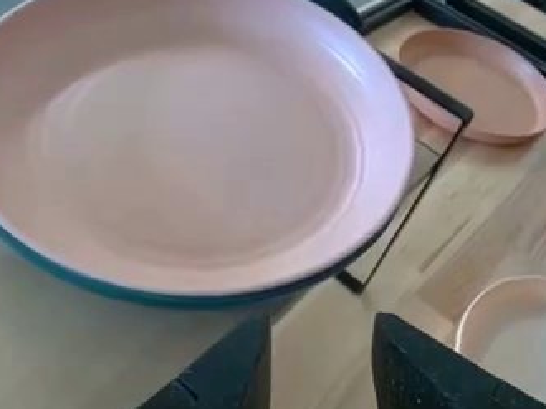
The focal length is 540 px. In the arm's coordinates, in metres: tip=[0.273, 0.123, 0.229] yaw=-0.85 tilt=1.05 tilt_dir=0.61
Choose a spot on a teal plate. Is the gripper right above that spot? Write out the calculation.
Teal plate: at (80, 275)
Where the gripper would land: below the image
Gap right in the image ≈ -0.068 m
Gap up in the image ≈ 0.052 m
Image right, in the arm's axes = (cos(yaw), sin(yaw)) = (cos(-0.85), sin(-0.85)) = (0.660, -0.751)
Image up, in the arm's axes = (-sin(yaw), cos(yaw)) = (0.751, 0.660)
Move = gap right · image right + gap up · image up = -0.068 · (0.660, -0.751) + 0.052 · (0.751, 0.660) = (-0.006, 0.085) m
Target = tip + move = (0.273, 0.123) + (-0.006, 0.085) = (0.267, 0.208) m
Length of the move = √((-0.006)² + 0.085²) = 0.085 m
Lined up (within 0.02 m)? 0.085 ≥ 0.02, so no
